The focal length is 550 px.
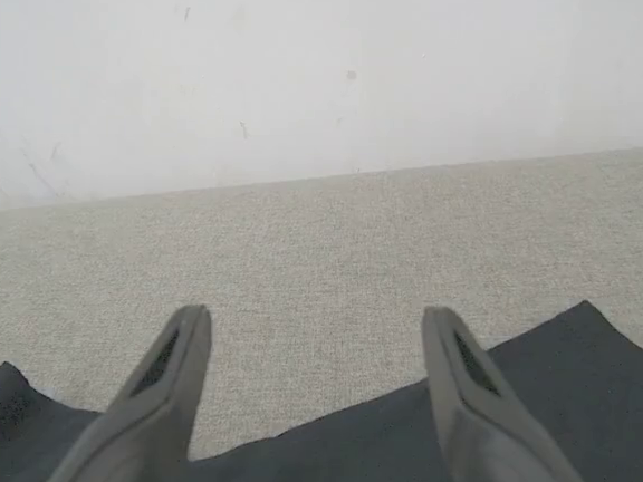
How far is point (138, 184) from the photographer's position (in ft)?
2.18

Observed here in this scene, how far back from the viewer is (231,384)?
0.28 meters

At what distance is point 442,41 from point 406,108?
7.7cm

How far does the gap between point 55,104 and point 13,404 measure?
0.44 meters

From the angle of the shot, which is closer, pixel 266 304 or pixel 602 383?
pixel 602 383

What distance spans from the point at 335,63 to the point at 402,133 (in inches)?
4.28

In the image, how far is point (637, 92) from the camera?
1.881 feet

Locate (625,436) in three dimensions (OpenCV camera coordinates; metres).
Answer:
(0.130, 0.084, 0.231)

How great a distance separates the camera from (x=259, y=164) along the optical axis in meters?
0.64

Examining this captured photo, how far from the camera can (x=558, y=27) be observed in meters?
0.54

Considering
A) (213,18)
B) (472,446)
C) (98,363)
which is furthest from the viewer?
(213,18)

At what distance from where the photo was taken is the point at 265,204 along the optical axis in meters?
0.45

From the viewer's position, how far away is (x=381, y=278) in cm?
33.9

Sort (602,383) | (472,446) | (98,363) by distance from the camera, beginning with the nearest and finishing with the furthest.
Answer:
(472,446)
(602,383)
(98,363)

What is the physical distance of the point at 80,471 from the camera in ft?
0.23

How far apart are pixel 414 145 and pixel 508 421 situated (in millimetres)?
563

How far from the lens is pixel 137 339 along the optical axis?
1.044ft

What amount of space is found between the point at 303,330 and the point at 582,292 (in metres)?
0.16

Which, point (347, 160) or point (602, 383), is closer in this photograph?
point (602, 383)

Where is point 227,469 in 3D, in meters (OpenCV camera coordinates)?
(-0.041, 0.100, 0.237)

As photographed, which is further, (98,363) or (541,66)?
(541,66)

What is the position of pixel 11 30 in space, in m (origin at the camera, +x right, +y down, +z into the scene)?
(-0.318, -0.216, 0.562)

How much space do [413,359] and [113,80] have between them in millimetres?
472
